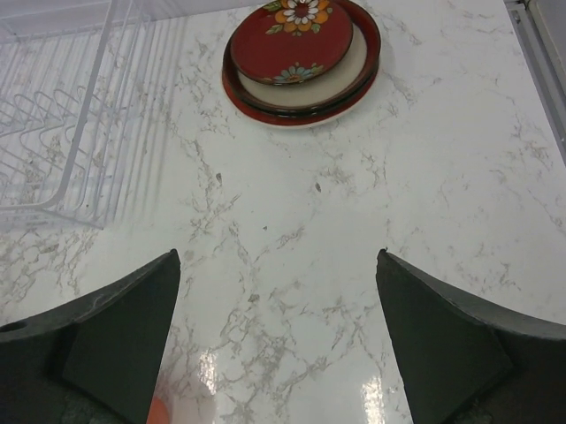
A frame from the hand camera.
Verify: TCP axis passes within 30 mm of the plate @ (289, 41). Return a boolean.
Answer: False
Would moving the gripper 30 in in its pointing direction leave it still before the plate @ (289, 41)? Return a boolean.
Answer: False
